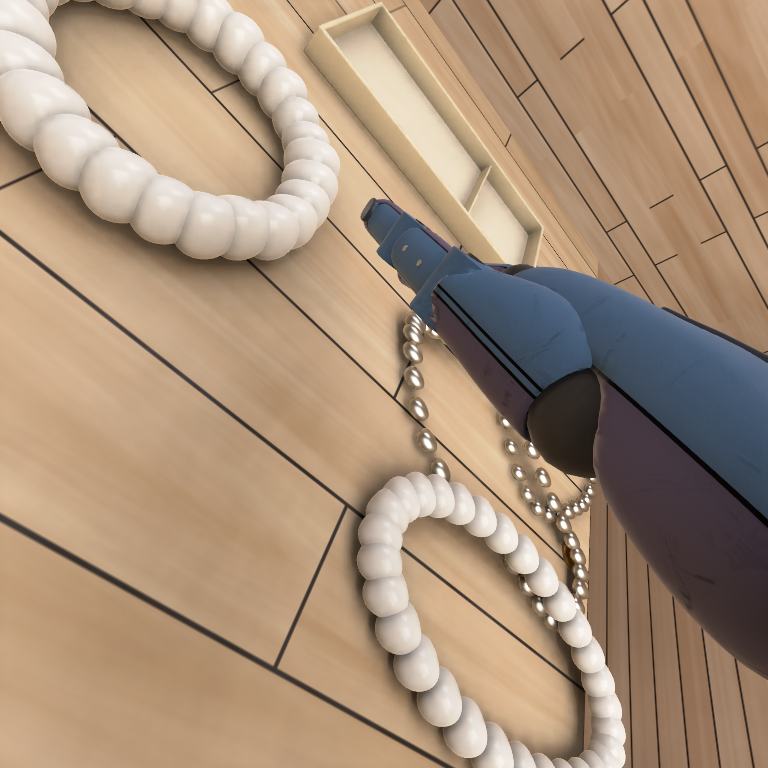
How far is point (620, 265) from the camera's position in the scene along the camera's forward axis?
112.8 centimetres

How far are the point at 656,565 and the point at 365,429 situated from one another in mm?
235

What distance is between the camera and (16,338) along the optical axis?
18.4 cm

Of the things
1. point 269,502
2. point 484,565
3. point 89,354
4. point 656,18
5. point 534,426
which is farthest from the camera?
point 656,18

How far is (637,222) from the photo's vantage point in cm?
104.6

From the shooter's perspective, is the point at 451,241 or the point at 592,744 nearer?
the point at 592,744

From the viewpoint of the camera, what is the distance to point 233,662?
0.651 feet

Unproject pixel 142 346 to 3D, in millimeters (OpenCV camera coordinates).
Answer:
(-119, -18, 217)

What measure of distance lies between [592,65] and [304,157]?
2.882 feet

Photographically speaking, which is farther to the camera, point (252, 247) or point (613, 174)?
point (613, 174)

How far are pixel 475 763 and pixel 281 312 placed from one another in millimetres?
292

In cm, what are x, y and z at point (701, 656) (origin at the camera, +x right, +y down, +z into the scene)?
(64.3, 55.2, 89.8)

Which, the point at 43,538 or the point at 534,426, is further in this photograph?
the point at 43,538

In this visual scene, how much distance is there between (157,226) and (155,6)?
0.544 feet

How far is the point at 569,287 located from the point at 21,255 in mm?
226

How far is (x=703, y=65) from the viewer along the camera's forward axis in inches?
32.42

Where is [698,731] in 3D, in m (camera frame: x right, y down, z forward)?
(0.587, 0.649, 0.827)

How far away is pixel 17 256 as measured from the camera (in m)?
0.20

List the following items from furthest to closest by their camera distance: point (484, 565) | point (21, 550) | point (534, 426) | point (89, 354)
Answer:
1. point (484, 565)
2. point (89, 354)
3. point (21, 550)
4. point (534, 426)

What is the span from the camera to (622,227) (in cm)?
106.4

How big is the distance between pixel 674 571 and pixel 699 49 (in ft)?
3.67

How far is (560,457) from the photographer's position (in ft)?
0.28

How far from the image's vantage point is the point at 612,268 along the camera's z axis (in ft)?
3.74
